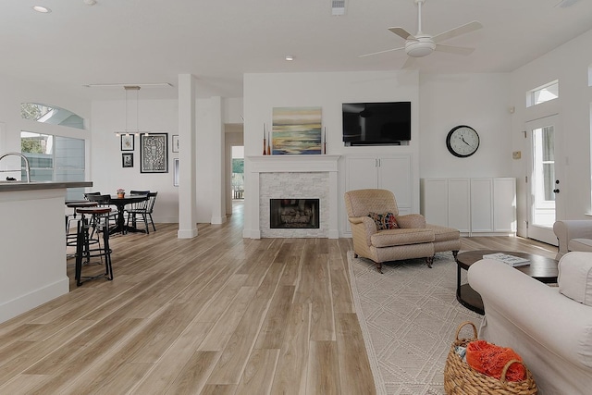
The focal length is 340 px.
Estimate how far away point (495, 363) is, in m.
1.420
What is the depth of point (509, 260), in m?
2.859
